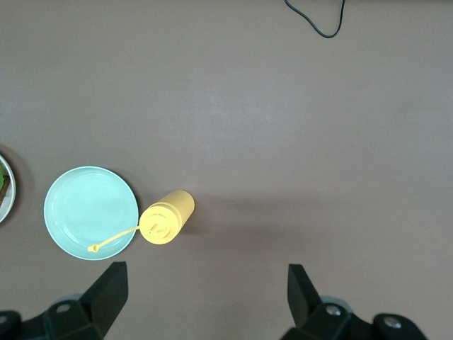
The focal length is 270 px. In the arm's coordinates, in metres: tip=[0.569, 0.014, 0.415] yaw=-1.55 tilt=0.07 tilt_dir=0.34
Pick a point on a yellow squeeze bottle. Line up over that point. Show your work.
Yellow squeeze bottle: at (161, 222)
Where the gripper would land: (225, 189)
Offset right in the image: about -0.095 m
Offset up in the image: about -0.028 m
Image right, in the arm's axes = (cos(yaw), sin(yaw)) = (cos(-1.55), sin(-1.55)) = (0.021, -1.000)
Image up, in the arm's axes = (-sin(yaw), cos(yaw)) = (1.000, 0.021)
Move = offset right * image right + offset up * image up = -0.095 * (0.021, -1.000) + (-0.028) * (1.000, 0.021) = (-0.030, 0.094) m
Goal = tip + move = (0.569, 0.014) + (-0.030, 0.094) = (0.539, 0.108) m
Distance to move = sqrt((-0.030)^2 + 0.094^2) = 0.099 m
Lined up before moving (within 0.02 m)? 0.099 >= 0.02, so no
